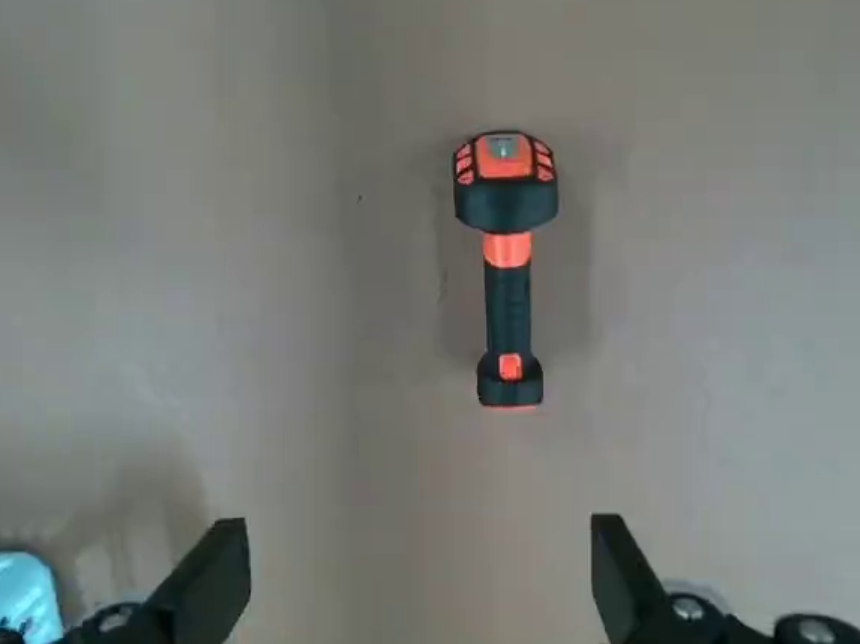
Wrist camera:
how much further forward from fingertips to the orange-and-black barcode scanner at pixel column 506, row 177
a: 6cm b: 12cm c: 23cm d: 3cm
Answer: c
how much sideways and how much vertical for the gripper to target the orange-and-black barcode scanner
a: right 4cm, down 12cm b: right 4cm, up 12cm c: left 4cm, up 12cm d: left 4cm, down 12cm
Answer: b
